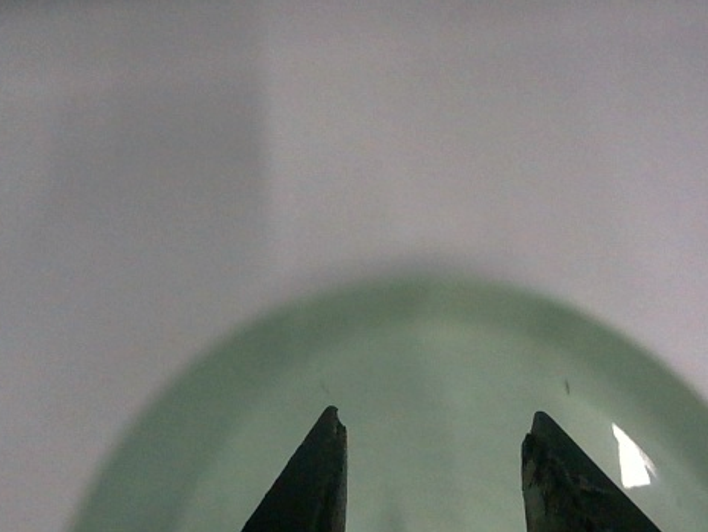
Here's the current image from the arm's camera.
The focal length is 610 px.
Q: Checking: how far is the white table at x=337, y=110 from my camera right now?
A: 22.0 cm
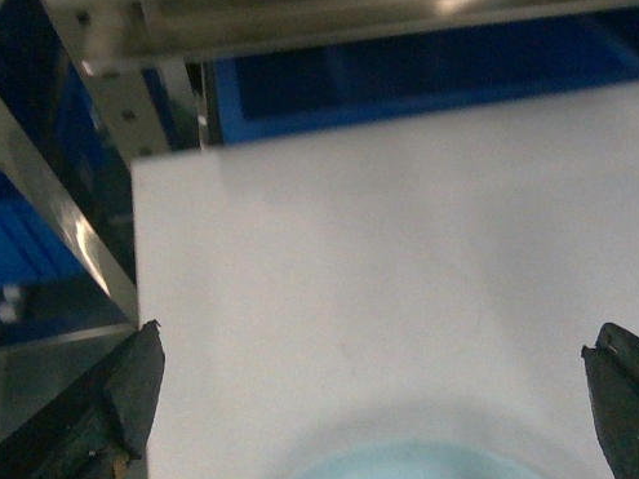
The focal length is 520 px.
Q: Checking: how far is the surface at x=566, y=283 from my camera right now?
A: 27.2 cm
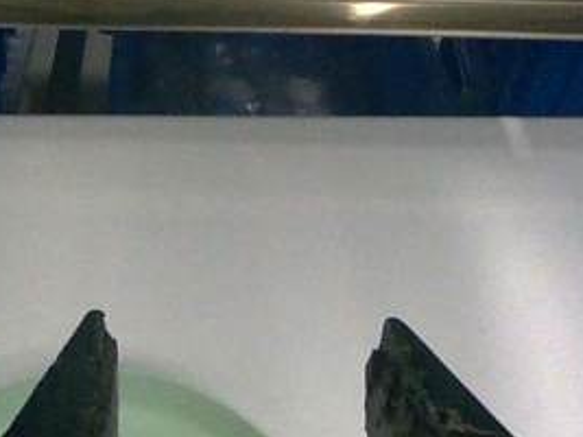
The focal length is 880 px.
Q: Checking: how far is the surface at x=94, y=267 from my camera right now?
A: 40.8 cm
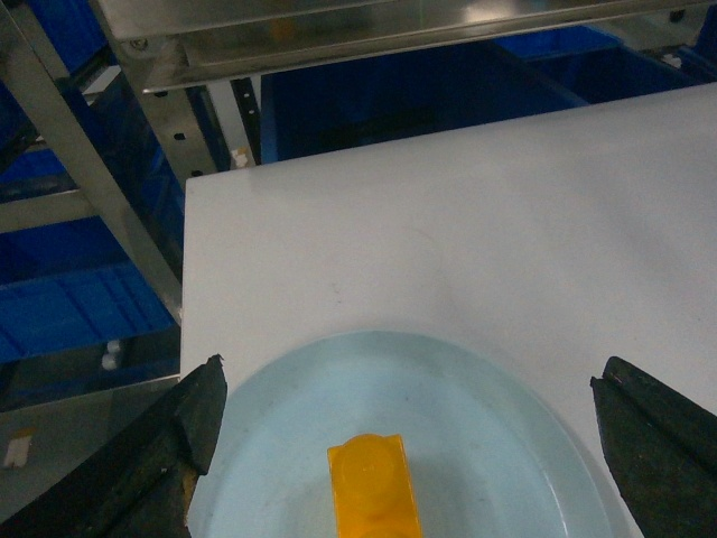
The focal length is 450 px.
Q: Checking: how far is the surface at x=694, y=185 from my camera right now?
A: 31.8 cm
